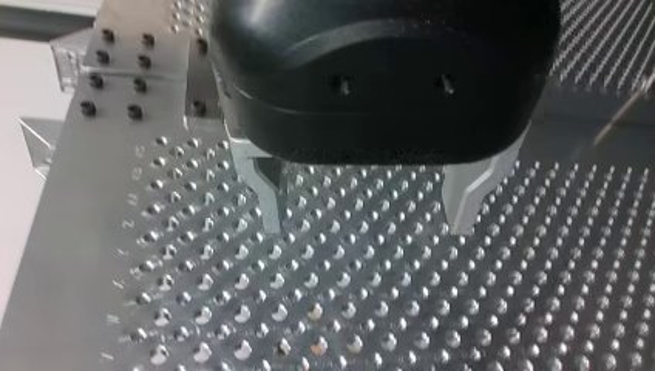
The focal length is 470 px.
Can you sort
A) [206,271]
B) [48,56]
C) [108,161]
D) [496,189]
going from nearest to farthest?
[206,271] < [108,161] < [496,189] < [48,56]

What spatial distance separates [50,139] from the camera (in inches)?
12.58

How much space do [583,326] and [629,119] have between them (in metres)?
0.291

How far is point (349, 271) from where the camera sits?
0.287m

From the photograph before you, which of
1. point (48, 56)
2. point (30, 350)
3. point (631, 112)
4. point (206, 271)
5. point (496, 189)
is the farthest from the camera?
point (631, 112)

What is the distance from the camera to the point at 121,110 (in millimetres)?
330

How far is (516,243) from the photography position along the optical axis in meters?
0.335

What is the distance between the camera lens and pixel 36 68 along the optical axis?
39.2cm

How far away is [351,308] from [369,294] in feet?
0.053

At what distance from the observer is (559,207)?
1.217 feet

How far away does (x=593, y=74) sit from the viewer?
0.538 meters

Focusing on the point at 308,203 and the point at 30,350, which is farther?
the point at 308,203

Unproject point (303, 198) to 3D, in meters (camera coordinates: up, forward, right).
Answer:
(0.001, 0.316, -0.020)

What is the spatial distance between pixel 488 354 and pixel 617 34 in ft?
1.832

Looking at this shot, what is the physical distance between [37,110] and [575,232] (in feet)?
1.369

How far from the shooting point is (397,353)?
0.260m

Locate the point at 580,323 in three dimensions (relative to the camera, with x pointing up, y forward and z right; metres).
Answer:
(-0.079, 0.302, 0.158)

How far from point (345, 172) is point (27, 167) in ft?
0.704

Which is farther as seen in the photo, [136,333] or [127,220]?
[127,220]

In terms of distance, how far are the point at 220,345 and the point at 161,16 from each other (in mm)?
306

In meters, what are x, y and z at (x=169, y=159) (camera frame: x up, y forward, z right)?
(0.027, 0.310, -0.108)

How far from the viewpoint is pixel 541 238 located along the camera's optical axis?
0.344 meters

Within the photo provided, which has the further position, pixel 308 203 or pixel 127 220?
pixel 308 203
